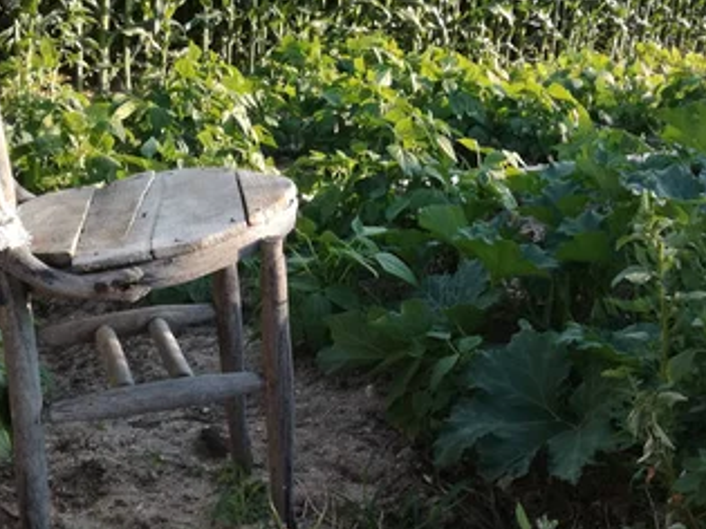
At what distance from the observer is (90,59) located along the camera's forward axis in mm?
7066

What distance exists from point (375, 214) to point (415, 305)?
3.59 ft

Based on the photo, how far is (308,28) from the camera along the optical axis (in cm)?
771

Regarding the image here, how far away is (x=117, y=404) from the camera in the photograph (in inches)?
92.2

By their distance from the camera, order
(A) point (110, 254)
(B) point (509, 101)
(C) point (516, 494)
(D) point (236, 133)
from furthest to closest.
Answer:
1. (B) point (509, 101)
2. (D) point (236, 133)
3. (C) point (516, 494)
4. (A) point (110, 254)

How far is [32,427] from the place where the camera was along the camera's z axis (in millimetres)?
2293

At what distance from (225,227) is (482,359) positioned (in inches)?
30.7

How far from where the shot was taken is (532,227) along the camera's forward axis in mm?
4014

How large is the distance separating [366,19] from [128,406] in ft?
20.7

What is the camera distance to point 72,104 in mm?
4948

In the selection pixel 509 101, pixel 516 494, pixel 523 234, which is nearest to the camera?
pixel 516 494

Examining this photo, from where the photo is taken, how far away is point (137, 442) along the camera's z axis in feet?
10.2

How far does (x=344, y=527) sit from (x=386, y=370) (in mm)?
665

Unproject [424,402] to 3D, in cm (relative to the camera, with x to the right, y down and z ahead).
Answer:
(16, 31, 289)

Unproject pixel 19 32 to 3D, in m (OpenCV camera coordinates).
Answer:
(-1.65, -1.15, 6.44)

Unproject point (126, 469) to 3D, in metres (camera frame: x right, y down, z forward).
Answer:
(-0.52, 0.47, 2.95)

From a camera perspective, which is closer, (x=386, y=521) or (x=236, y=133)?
(x=386, y=521)

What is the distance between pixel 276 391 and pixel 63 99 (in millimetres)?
2826

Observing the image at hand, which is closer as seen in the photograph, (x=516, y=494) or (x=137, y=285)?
(x=137, y=285)

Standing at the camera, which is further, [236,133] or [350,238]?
[236,133]

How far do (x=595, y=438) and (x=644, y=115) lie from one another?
356 cm

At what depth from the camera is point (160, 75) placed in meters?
6.68

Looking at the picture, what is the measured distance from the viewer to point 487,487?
2808 millimetres
